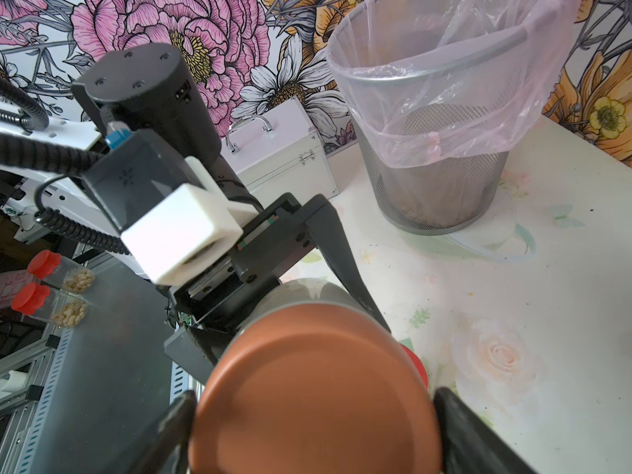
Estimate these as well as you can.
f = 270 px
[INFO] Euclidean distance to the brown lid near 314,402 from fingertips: 2.2 centimeters
